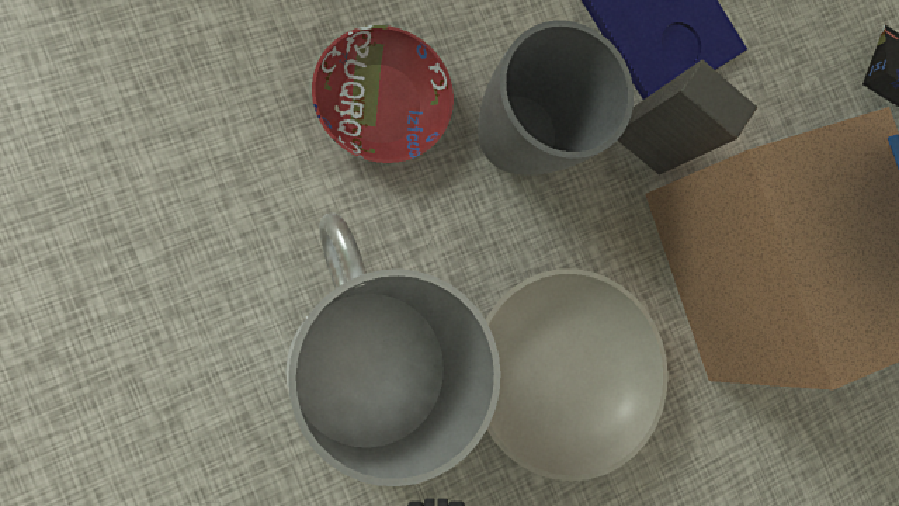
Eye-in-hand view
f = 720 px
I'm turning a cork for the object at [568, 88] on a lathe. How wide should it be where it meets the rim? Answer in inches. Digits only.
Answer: 2.6
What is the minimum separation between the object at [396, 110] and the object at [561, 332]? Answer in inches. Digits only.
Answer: 3.6
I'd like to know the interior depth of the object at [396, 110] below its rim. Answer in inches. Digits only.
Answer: 0.7
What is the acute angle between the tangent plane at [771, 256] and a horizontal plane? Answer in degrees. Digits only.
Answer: 90
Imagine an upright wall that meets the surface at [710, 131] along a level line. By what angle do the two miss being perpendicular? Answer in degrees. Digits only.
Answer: 90
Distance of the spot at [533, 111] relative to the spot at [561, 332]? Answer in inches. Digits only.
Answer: 5.4
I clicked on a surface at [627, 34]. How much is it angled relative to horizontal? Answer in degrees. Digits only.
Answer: 0
